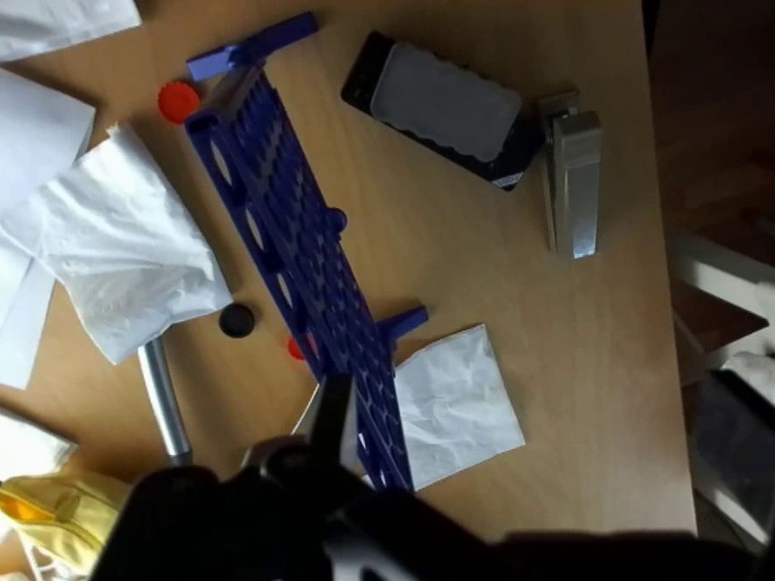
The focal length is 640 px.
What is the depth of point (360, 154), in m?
0.520
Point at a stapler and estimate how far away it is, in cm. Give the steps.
Location: (575, 181)
Opposite edges: (567, 92), (580, 258)
Size in the image = √((580 - 567)² + (258 - 92)²) = 167 px
Physical size ≈ 13.7 cm
Distance from the camera = focal length · physical size / size in the image = 640 · 13.7 / 167 = 52.5 cm
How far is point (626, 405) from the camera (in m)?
0.683
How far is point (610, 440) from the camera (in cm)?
70.3
